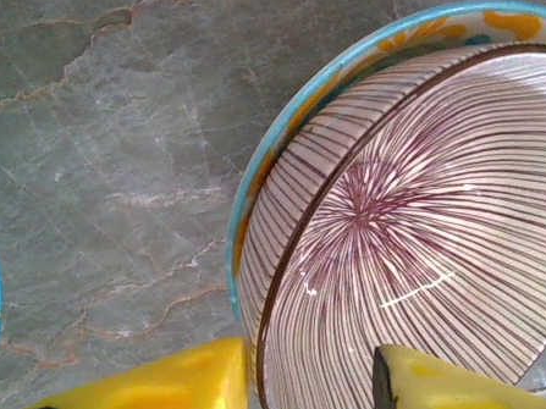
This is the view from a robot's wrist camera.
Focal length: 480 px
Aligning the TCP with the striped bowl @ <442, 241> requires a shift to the right.
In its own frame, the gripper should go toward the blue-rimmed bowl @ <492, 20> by 0.039 m right and 0.061 m up.
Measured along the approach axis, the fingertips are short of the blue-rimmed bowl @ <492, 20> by 0.041 m.
